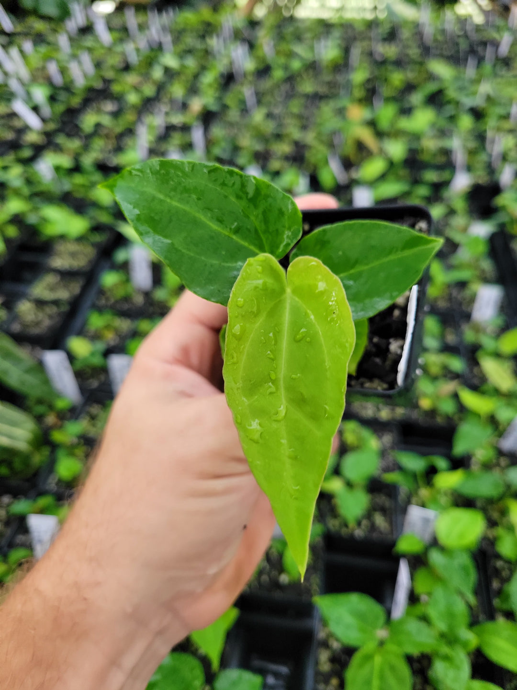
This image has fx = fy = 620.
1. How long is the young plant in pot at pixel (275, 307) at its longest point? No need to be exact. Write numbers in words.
one hundred fifty-five millimetres
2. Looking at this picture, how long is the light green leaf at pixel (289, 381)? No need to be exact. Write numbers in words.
one hundred seven millimetres
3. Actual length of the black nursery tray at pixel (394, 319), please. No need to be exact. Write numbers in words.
ninety-nine millimetres
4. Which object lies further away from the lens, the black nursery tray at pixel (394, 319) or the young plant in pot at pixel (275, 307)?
the black nursery tray
